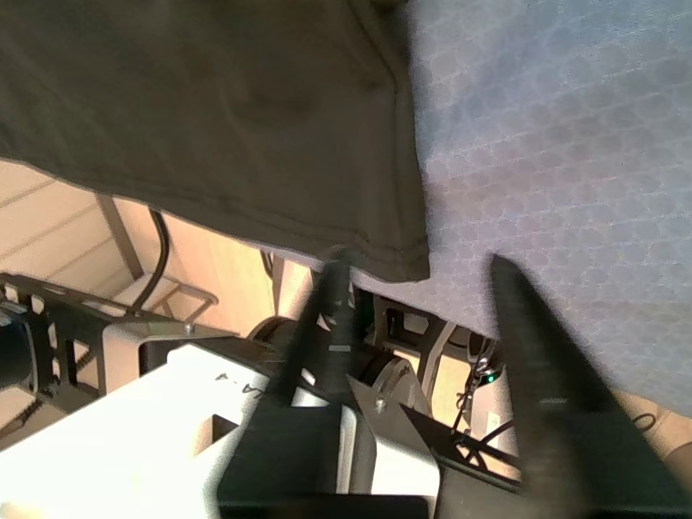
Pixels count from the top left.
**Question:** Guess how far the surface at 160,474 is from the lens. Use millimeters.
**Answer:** about 331 mm

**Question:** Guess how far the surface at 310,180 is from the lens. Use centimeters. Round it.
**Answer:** about 18 cm

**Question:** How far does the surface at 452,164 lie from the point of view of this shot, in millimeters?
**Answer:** about 143 mm

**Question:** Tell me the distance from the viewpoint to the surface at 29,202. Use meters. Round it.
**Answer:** about 1.24 m

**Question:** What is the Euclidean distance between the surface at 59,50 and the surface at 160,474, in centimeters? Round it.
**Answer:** about 27 cm

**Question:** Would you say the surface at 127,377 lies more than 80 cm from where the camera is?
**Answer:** no

